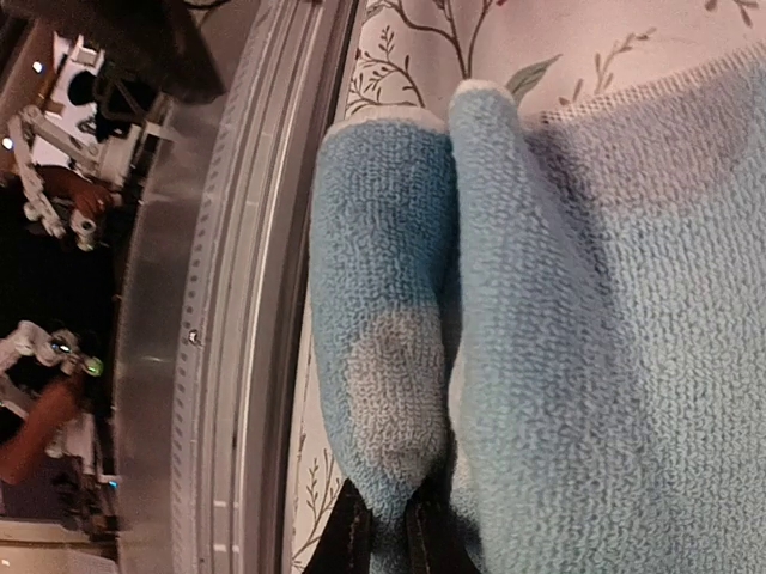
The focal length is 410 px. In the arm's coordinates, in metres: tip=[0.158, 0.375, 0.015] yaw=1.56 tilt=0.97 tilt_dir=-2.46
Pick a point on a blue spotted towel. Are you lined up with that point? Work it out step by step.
Blue spotted towel: at (611, 370)
Going straight down, the gripper lands at: (424, 482)
Error right in the picture ≈ 0.056 m
Error up in the picture ≈ 0.028 m
Picture right, in the arm's axes = (cos(yaw), sin(yaw)) = (cos(1.56), sin(1.56)) = (0.011, 1.000)
Picture up, in the arm's axes = (-sin(yaw), cos(yaw)) = (-1.000, 0.011)
Move = error right × picture right + error up × picture up = 0.056 × (0.011, 1.000) + 0.028 × (-1.000, 0.011) = (-0.027, 0.056) m
Goal = tip + move = (0.158, 0.375) + (-0.027, 0.056) = (0.131, 0.431) m
Distance to move = √((-0.027)² + 0.056²) = 0.062 m
Lined up (within 0.02 m)? 0.062 ≥ 0.02, so no
